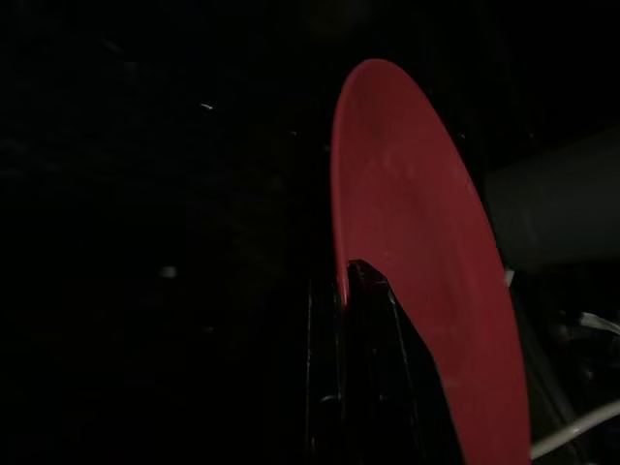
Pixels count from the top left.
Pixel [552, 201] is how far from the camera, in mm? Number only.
349
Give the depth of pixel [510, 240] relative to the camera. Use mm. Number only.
376
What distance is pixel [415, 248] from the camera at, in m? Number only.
0.206
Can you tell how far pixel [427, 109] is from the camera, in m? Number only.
0.197
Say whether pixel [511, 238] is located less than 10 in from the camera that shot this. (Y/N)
N
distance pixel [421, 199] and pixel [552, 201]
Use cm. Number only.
20.0
